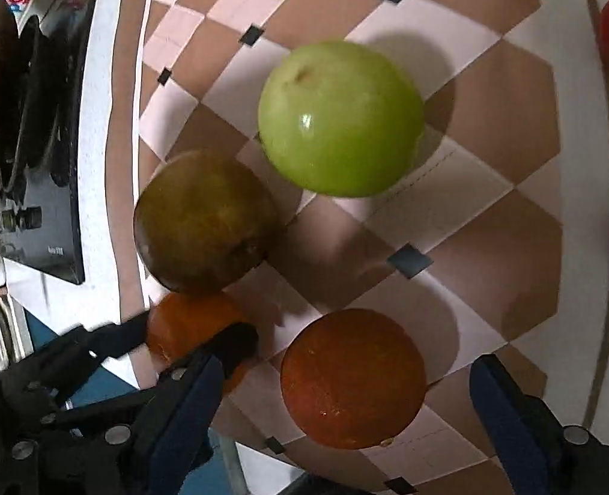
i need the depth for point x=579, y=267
4.3 inches.
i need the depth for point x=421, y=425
6.0 inches.
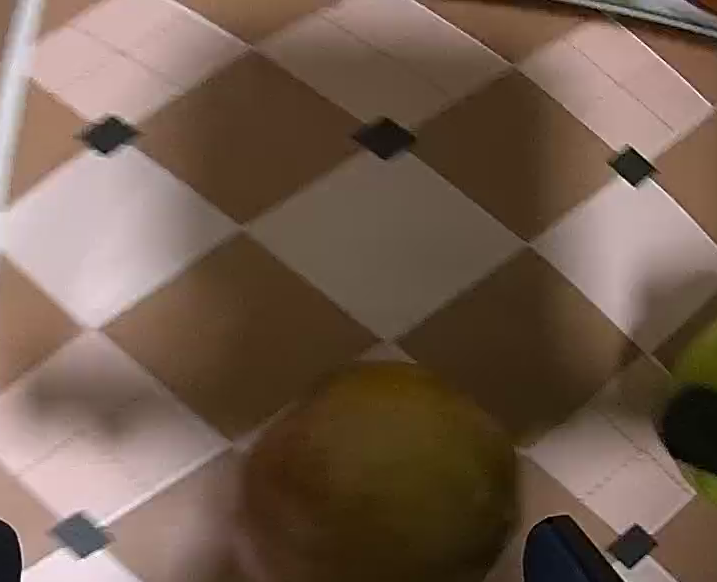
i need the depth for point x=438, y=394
4.9 inches.
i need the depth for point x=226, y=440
6.4 inches.
